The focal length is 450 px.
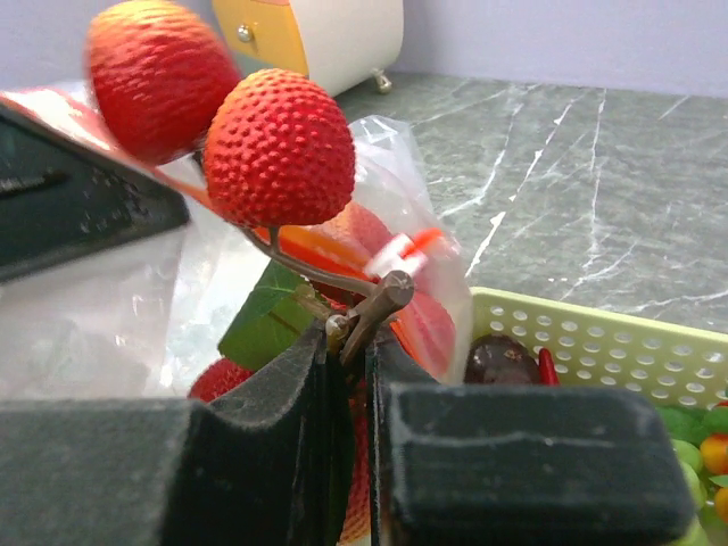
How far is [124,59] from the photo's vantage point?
0.330 feet

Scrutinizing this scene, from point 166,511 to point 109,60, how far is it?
0.107m

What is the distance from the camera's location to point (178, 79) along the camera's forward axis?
0.339 feet

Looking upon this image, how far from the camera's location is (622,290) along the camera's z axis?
0.364 metres

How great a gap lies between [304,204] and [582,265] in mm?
350

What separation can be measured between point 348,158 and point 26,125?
88 millimetres

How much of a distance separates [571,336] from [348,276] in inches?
7.89

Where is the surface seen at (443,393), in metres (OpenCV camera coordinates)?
(0.005, 0.010, 0.035)

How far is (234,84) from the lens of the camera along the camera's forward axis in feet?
0.368

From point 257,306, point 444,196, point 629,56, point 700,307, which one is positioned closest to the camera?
point 257,306

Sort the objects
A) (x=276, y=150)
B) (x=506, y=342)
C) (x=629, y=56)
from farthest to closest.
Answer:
(x=629, y=56) → (x=506, y=342) → (x=276, y=150)

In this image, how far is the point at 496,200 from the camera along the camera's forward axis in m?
0.469

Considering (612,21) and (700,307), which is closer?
(700,307)

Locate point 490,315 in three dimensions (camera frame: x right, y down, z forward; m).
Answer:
(0.078, 0.030, 0.296)

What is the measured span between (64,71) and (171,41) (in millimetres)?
603

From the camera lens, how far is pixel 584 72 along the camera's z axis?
58.0cm

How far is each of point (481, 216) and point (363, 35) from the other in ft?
0.983

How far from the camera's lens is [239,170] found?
0.099 meters

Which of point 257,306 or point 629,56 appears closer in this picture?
point 257,306

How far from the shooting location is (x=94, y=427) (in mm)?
32

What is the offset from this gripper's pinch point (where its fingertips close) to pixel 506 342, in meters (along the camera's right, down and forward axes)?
(0.090, 0.030, 0.139)

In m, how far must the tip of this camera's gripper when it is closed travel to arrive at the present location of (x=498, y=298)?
0.159

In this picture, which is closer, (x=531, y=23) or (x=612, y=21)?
(x=612, y=21)

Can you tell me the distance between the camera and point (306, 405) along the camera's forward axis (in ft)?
0.248

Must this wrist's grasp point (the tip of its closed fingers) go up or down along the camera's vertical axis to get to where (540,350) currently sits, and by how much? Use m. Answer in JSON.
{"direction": "down", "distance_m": 0.037}

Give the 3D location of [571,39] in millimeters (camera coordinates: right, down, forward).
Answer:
(252, -292, 560)

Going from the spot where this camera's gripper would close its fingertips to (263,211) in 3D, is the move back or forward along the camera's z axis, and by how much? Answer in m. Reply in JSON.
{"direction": "back", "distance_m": 0.047}
